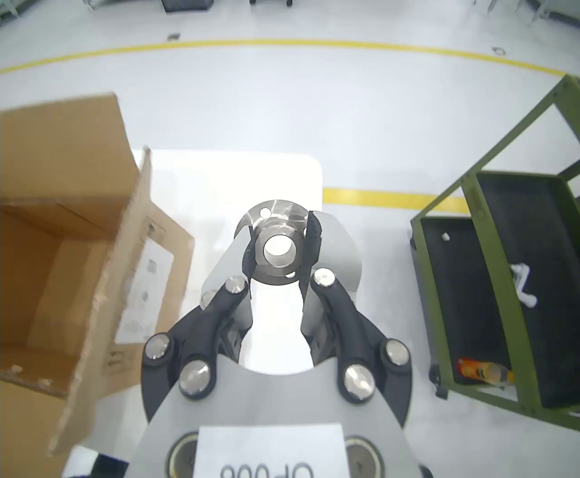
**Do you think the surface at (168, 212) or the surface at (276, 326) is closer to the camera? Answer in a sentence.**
Checking the surface at (168, 212) against the surface at (276, 326), the one with less depth is the surface at (276, 326).

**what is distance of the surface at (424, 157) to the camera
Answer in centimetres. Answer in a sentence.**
The range from the camera to the surface at (424, 157) is 125.7 cm.

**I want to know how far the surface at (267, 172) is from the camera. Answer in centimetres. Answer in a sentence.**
Looking through the camera, the surface at (267, 172) is about 49.5 cm away.

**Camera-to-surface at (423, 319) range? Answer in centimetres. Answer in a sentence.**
Relative to the camera, the surface at (423, 319) sits at a depth of 90.9 cm.

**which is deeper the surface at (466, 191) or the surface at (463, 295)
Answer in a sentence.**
For the surface at (466, 191) versus the surface at (463, 295), the deeper object is the surface at (463, 295).

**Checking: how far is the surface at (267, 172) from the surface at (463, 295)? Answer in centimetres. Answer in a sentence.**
Taking depth into account, the surface at (267, 172) and the surface at (463, 295) are 88.2 cm apart.

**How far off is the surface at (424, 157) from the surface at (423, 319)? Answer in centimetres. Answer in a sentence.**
The surface at (424, 157) lies at a distance from the surface at (423, 319) of about 91.2 cm.

